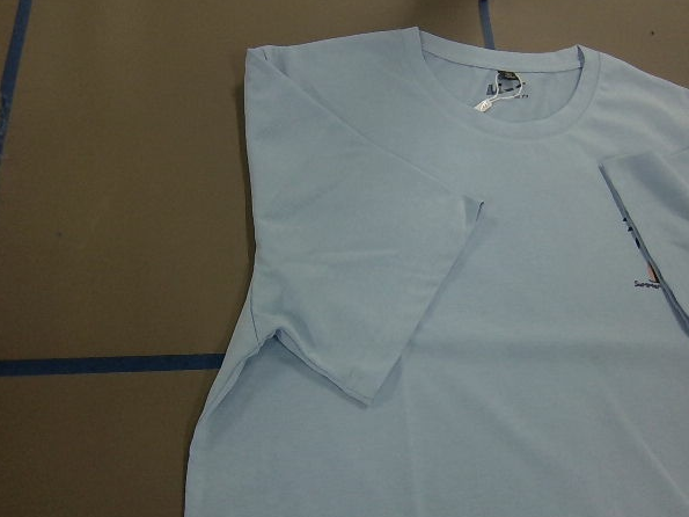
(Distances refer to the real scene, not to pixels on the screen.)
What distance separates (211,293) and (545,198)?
279 millimetres

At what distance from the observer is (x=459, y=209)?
428 mm

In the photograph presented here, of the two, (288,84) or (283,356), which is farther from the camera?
(288,84)

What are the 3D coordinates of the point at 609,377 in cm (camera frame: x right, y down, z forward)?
(19.4, 8.7, 39.2)

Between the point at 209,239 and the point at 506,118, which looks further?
the point at 506,118

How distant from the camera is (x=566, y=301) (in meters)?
0.41

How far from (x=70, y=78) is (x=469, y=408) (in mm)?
385

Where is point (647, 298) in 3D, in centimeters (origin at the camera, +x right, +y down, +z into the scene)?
(24.1, 3.2, 42.5)

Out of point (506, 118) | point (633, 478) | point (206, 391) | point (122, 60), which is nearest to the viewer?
point (206, 391)

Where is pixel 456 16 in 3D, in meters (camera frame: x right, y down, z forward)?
(0.106, -0.228, 0.512)

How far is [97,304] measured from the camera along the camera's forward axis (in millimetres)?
353

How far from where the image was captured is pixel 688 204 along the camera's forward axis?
0.47 metres

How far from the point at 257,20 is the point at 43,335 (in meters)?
0.31

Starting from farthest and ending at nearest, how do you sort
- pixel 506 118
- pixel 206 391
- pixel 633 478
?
pixel 506 118 → pixel 633 478 → pixel 206 391

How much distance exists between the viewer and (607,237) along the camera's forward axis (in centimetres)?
44.3

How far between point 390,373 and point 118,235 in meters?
0.21

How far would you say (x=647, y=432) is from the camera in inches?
14.99

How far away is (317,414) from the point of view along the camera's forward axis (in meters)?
0.35

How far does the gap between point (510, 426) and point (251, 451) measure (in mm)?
174

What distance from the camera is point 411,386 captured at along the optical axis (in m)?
0.36

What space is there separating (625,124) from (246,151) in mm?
345

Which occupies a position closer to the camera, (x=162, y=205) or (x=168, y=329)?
(x=168, y=329)

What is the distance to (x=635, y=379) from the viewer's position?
1.296ft
